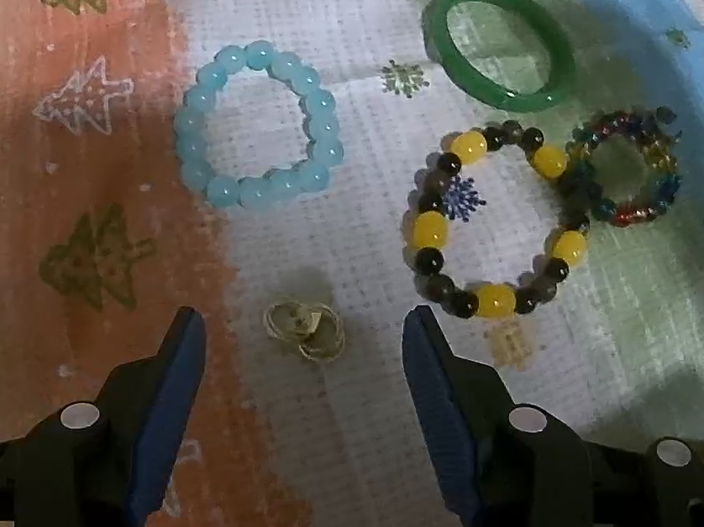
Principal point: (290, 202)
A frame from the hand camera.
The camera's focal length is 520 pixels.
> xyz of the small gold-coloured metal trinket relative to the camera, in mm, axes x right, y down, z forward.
0, 43, 162
